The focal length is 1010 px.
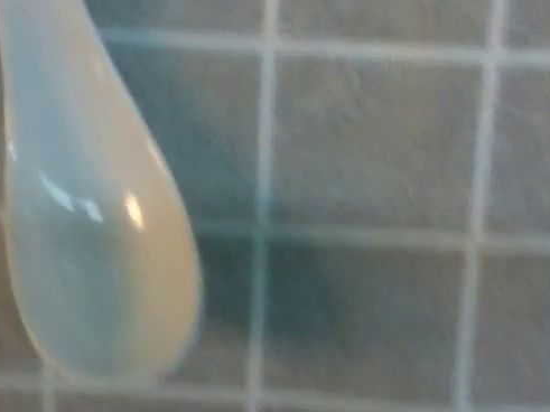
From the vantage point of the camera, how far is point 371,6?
0.217 m

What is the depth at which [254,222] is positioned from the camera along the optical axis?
22.3 cm

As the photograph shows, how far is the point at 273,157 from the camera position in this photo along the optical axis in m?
0.221

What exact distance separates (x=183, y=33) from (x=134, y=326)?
0.205 feet

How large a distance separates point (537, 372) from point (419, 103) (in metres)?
0.067

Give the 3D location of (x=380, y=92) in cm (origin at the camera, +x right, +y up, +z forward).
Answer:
(2.2, 2.4, 22.0)

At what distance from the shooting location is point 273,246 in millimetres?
224

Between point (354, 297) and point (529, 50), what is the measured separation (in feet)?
0.210

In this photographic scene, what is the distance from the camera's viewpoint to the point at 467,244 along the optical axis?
0.226 meters

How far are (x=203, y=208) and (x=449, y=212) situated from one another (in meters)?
0.054

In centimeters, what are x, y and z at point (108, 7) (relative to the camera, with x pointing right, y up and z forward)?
(-3.5, 4.1, 21.5)

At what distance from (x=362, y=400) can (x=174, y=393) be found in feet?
0.142

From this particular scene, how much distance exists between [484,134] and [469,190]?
12mm

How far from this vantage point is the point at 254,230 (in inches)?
8.80

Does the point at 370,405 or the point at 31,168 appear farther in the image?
the point at 370,405

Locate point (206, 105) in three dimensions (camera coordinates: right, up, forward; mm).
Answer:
(-15, 21, 219)

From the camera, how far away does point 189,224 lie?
22.3 cm

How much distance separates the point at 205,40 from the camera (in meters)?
0.217

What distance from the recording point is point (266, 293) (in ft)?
0.741
